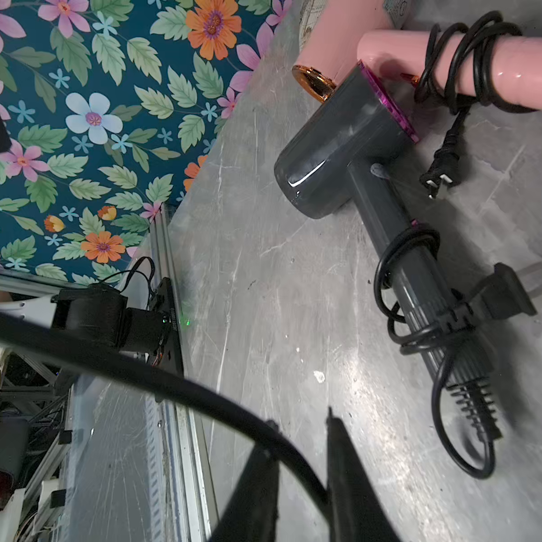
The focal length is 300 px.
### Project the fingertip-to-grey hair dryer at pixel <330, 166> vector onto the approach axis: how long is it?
About 19.2 cm

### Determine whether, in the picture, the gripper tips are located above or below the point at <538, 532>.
Above

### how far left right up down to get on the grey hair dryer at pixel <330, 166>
2.7 cm right, 4.3 cm up

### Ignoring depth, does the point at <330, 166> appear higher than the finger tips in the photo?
Yes

